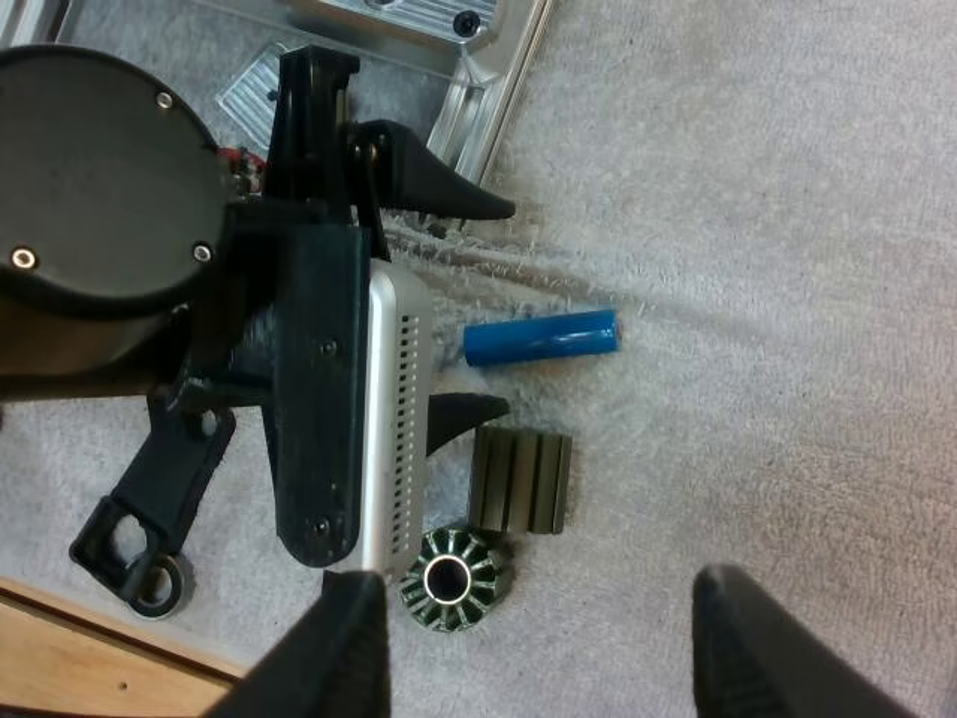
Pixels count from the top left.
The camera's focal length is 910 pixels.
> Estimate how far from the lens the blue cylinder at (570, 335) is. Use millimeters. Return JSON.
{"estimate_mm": 376}
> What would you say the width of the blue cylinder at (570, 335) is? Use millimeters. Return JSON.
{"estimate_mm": 16}
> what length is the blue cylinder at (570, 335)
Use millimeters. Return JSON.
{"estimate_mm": 64}
